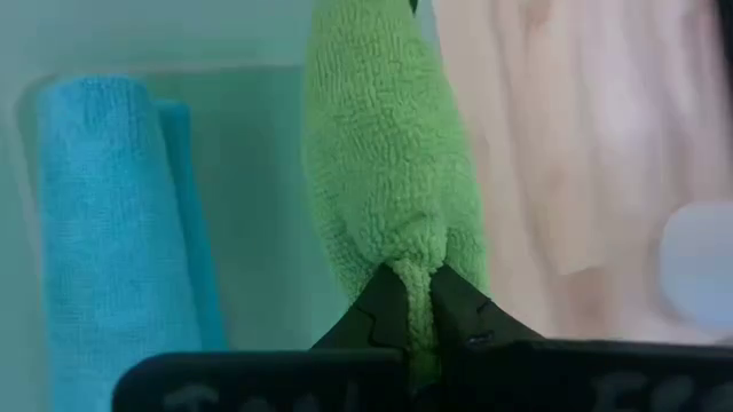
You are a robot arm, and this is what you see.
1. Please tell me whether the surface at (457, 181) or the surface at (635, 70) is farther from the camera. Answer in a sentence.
The surface at (635, 70) lies farther out.
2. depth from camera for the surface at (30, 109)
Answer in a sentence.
I'd say 6.6 inches.
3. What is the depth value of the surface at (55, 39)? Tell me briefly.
About 6.8 inches from the camera.
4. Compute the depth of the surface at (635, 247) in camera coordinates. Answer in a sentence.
The depth is 11.5 inches.
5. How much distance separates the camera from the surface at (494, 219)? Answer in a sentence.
The depth is 9.8 inches.
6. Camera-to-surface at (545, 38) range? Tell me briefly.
Roughly 10.9 inches from the viewpoint.
